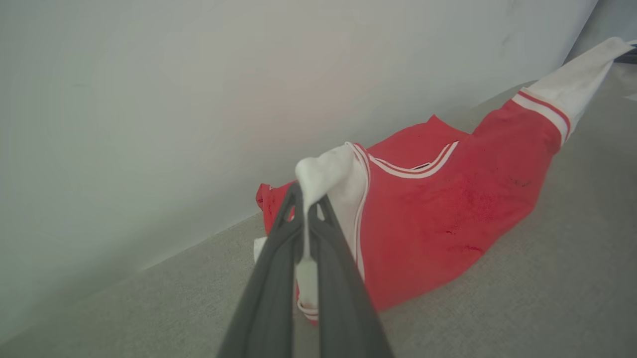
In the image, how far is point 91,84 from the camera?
27.6 cm

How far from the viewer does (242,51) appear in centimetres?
32.1

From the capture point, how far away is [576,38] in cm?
61.3

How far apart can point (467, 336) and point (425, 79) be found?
0.447 meters

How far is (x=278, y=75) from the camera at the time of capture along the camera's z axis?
14.18 inches

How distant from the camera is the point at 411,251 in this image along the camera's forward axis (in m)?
0.233

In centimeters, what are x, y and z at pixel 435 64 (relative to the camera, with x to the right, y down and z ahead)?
(23.5, -20.9, 47.1)

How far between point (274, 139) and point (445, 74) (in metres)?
0.376

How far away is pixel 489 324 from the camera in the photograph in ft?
0.613

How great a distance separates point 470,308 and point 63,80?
1.562ft

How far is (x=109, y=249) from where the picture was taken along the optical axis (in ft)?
1.331

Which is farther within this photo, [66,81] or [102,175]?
[102,175]

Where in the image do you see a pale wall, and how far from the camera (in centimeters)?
(199,89), 32.9 centimeters

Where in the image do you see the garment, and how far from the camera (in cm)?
[437, 219], 25.9 cm

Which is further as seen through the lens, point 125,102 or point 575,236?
point 125,102

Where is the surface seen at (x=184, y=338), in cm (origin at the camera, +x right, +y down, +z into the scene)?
(-11.2, 14.3, 20.0)

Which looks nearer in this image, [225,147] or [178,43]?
[178,43]

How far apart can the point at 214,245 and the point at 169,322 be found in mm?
83

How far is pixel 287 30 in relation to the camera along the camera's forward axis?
0.327 metres
